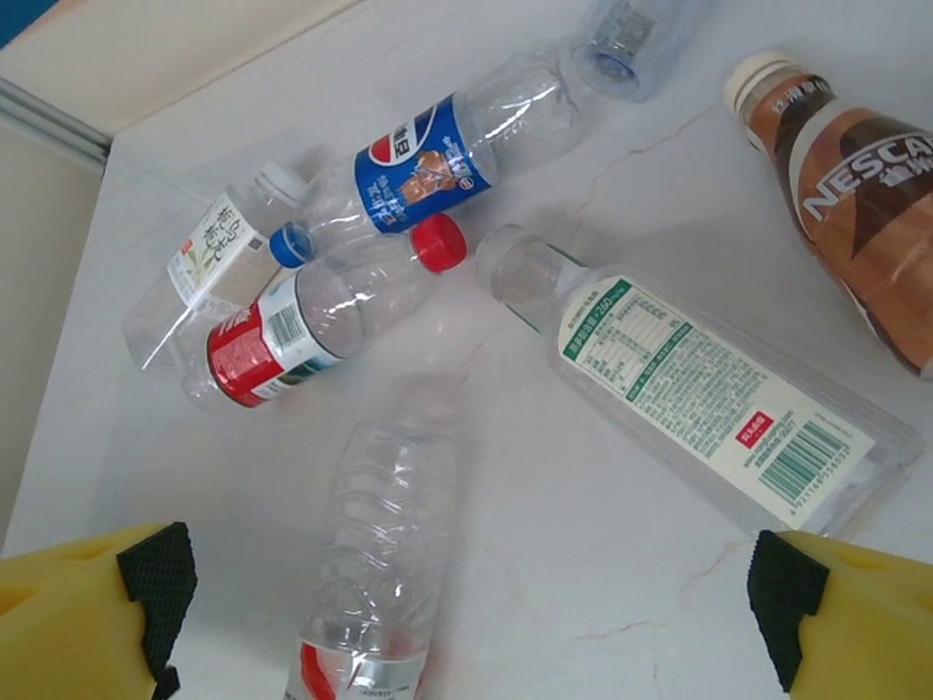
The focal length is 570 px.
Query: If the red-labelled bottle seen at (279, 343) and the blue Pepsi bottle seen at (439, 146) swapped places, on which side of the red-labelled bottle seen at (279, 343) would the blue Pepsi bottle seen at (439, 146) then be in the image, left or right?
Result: left
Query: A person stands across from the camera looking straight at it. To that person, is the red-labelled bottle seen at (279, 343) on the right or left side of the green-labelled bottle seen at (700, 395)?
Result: right
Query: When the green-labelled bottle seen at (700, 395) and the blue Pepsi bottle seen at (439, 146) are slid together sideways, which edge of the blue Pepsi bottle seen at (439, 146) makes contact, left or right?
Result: right
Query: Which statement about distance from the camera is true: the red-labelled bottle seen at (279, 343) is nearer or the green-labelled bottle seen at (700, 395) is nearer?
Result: the green-labelled bottle is nearer
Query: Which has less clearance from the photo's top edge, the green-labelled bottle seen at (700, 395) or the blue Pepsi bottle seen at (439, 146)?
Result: the blue Pepsi bottle
